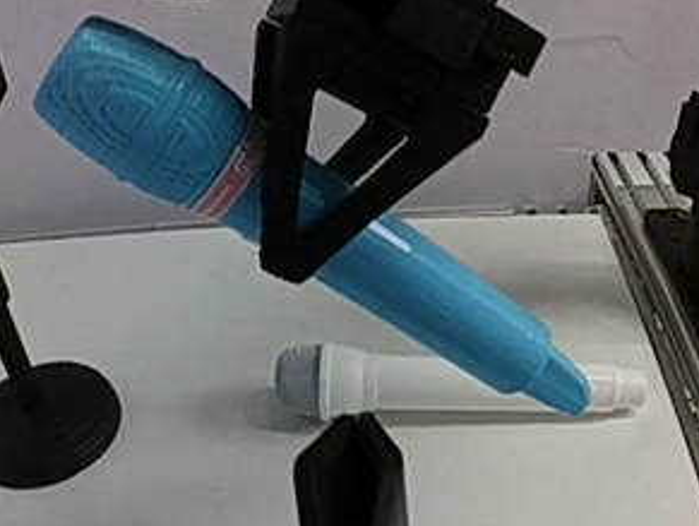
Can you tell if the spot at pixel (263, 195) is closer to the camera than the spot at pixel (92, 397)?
yes

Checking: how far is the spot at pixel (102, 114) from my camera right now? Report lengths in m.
0.229

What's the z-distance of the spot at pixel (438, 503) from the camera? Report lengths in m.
0.454

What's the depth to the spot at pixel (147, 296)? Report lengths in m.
0.646

